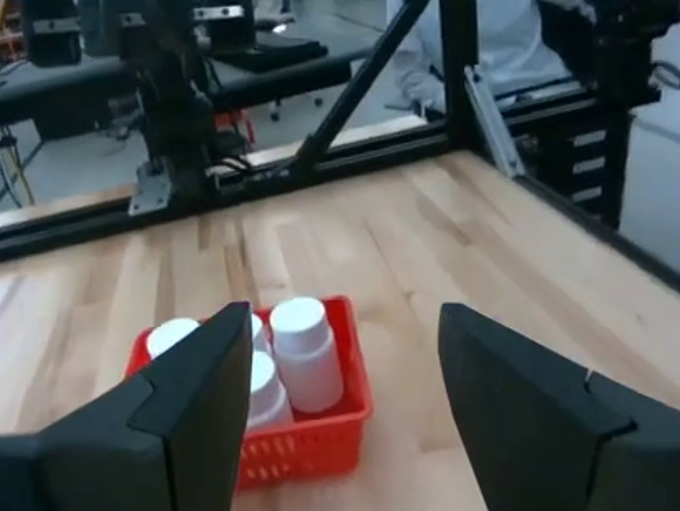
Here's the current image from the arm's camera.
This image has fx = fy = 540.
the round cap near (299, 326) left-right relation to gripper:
Left.
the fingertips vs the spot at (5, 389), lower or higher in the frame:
Higher.
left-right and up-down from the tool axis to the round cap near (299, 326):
Left: 1.0 cm and down: 11.6 cm.
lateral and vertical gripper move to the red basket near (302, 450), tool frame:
Left: 0.8 cm and down: 17.5 cm.
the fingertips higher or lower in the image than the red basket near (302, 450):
Higher.
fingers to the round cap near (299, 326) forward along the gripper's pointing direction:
20.4 cm.
